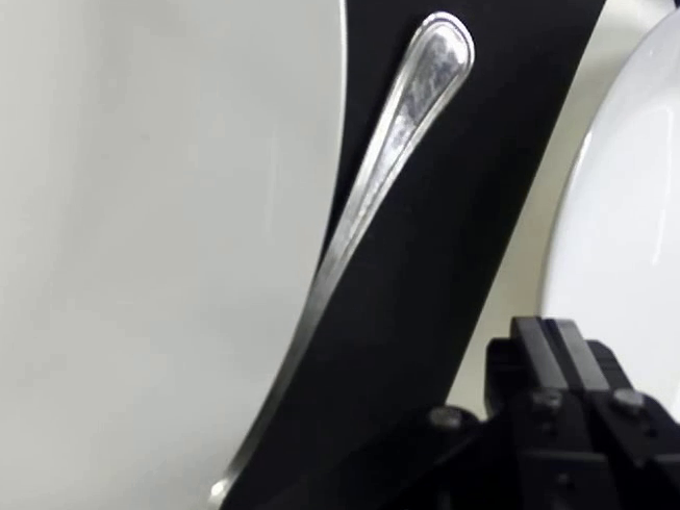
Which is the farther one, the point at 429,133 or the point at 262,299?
the point at 429,133

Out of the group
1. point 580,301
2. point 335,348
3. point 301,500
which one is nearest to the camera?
point 301,500

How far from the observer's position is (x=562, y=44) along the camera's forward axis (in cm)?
20.4

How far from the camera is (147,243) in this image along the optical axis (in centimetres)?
12.5

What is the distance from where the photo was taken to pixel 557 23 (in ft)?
0.660

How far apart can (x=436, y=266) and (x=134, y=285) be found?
0.085 meters

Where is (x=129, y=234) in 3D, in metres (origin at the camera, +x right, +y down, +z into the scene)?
(-0.035, -0.003, 0.125)

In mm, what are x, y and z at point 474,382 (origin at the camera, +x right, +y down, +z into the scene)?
(38, 36, 199)

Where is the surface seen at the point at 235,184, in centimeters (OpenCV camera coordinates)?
(-1.8, -1.2, 12.9)

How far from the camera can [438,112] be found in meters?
0.176

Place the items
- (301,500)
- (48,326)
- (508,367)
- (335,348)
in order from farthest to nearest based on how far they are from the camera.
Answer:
(335,348), (508,367), (48,326), (301,500)

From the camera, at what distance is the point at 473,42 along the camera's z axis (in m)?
0.177

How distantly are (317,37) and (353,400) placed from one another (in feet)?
0.282

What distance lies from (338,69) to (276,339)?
0.051 metres

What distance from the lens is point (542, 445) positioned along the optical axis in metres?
0.105

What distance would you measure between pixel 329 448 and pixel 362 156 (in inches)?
2.74

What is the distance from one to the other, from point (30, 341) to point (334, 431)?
0.076 metres

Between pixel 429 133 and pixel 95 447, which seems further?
pixel 429 133

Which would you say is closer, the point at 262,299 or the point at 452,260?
the point at 262,299

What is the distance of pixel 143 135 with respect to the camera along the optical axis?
0.410 feet

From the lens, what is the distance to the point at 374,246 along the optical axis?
171mm

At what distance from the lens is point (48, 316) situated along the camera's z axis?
0.121 metres

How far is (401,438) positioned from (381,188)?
71 millimetres
